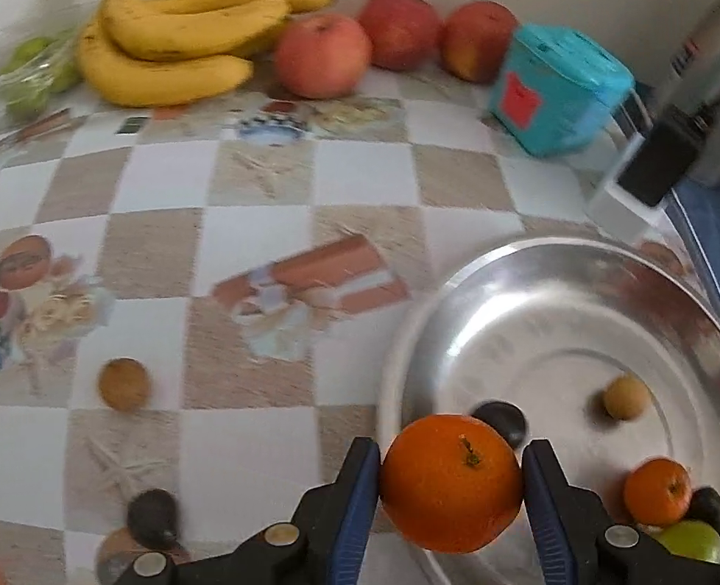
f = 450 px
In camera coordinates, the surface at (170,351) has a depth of 22 cm.
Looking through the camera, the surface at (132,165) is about 28 cm away.
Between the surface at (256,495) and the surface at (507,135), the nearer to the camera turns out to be the surface at (256,495).
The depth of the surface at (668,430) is 21 cm.
